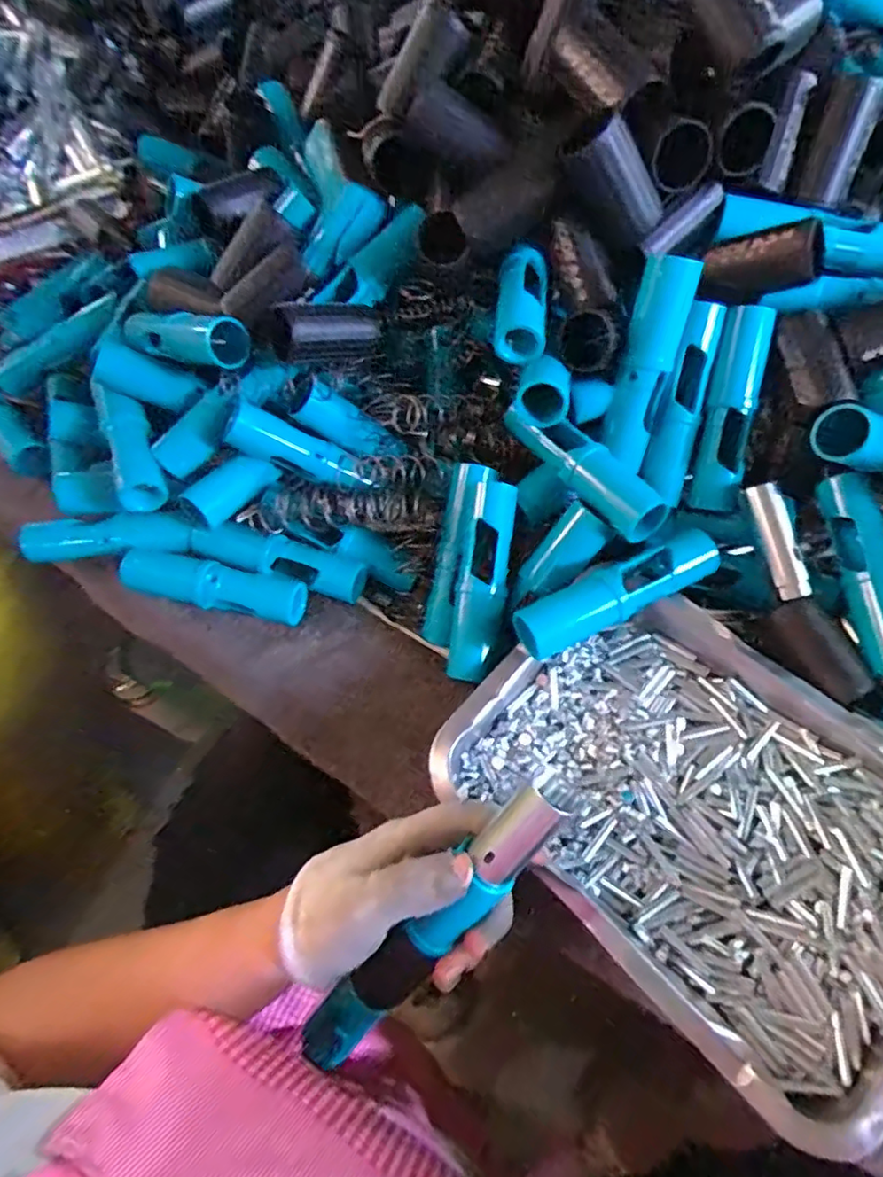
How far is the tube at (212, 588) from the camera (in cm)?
39.9
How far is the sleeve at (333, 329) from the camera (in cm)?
37.7
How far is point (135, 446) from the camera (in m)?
0.400
